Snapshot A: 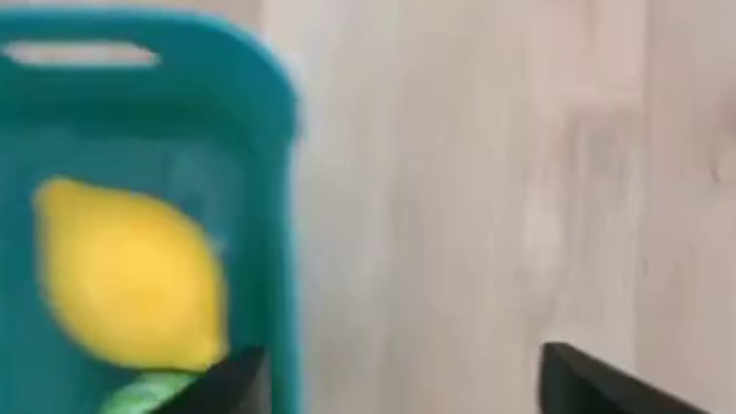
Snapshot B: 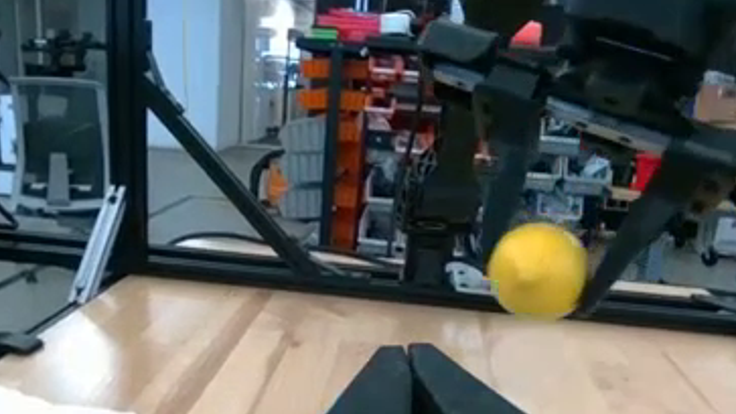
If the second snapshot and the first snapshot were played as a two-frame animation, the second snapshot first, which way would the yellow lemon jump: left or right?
Left

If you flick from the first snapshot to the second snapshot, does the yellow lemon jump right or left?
Right

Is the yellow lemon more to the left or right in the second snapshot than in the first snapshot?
Right

